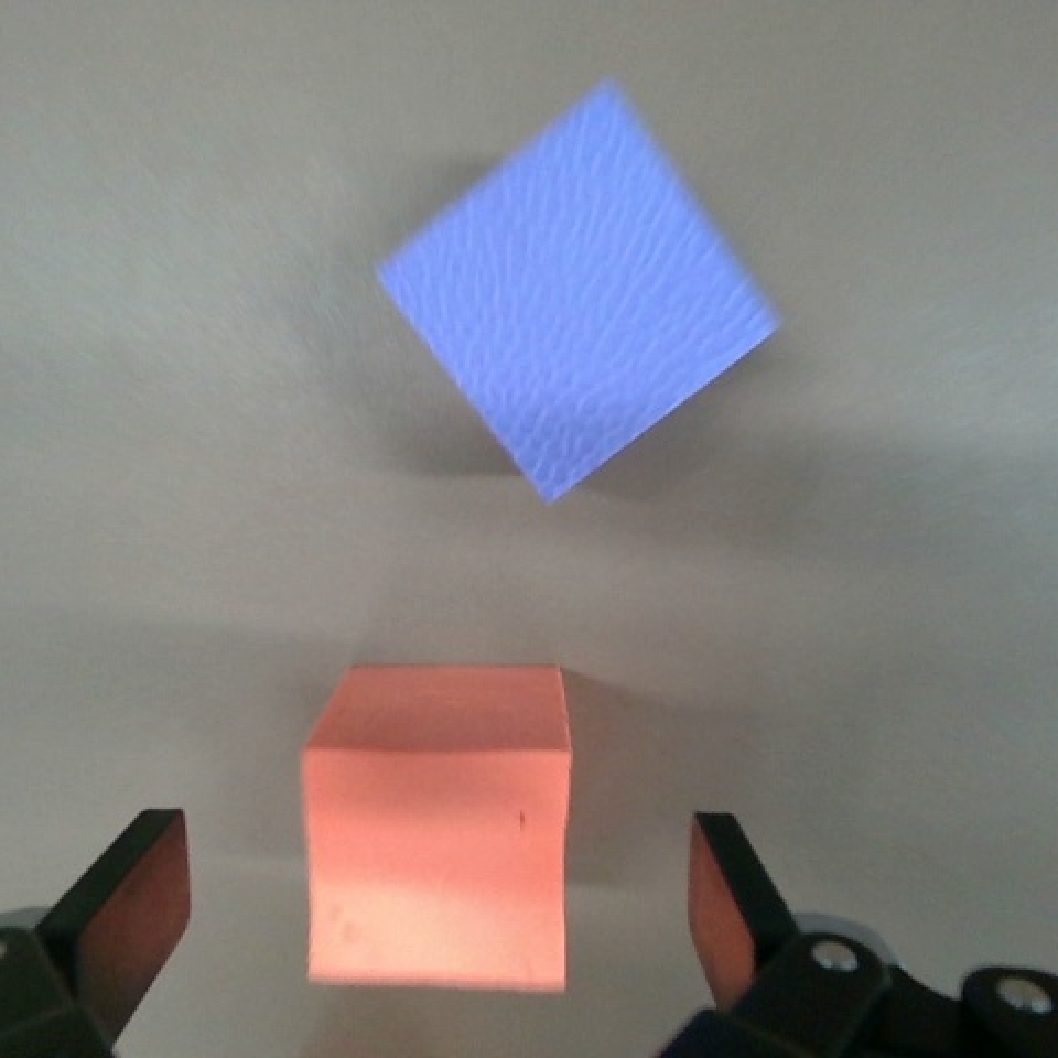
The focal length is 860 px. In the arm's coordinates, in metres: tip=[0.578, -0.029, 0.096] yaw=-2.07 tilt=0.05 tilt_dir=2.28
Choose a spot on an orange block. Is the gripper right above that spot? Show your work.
Orange block: pixel (439, 827)
Where the gripper would land: (451, 780)
Error right in the image ≈ -0.003 m
Error up in the image ≈ -0.012 m
Image right, in the arm's axes = (cos(yaw), sin(yaw)) = (cos(-2.07), sin(-2.07)) = (-0.479, -0.878)
Image up, in the arm's axes = (-sin(yaw), cos(yaw)) = (0.878, -0.479)
Move = error right × image right + error up × image up = -0.003 × (-0.479, -0.878) + (-0.012) × (0.878, -0.479) = (-0.009, 0.008) m
Target = tip + move = (0.578, -0.029) + (-0.009, 0.008) = (0.569, -0.021) m
Distance to move = √((-0.009)² + 0.008²) = 0.012 m
Lined up (within 0.02 m)? 0.012 < 0.02, so yes
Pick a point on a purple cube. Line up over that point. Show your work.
Purple cube: pixel (576, 289)
Where the gripper would land: (451, 780)
Error right in the image ≈ 0.030 m
Error up in the image ≈ 0.111 m
Image right, in the arm's axes = (cos(yaw), sin(yaw)) = (cos(-2.07), sin(-2.07)) = (-0.479, -0.878)
Image up, in the arm's axes = (-sin(yaw), cos(yaw)) = (0.878, -0.479)
Move = error right × image right + error up × image up = 0.030 × (-0.479, -0.878) + 0.111 × (0.878, -0.479) = (0.083, -0.080) m
Target = tip + move = (0.578, -0.029) + (0.083, -0.080) = (0.661, -0.109) m
Distance to move = √(0.083² + (-0.080)²) = 0.115 m
Already lined up (within 0.02 m)? 0.115 ≥ 0.02, so no
